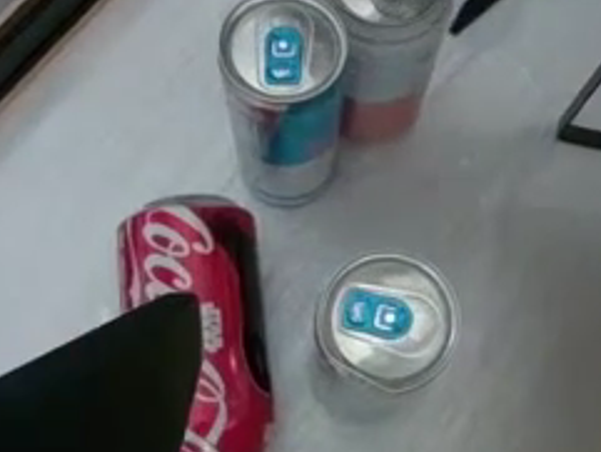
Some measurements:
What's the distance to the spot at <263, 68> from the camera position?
Roughly 323mm.

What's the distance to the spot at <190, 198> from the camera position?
Roughly 384mm.

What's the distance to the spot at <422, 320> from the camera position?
Roughly 294mm.

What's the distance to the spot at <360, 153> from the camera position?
Roughly 455mm.

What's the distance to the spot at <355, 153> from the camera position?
Roughly 455mm.

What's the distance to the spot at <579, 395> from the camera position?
Roughly 418mm.

